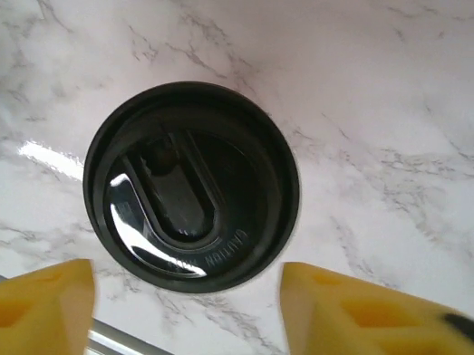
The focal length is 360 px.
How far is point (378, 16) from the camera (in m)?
0.223
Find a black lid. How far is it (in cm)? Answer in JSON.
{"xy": [190, 178], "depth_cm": 12.9}
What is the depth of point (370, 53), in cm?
22.8
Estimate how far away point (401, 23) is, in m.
0.222
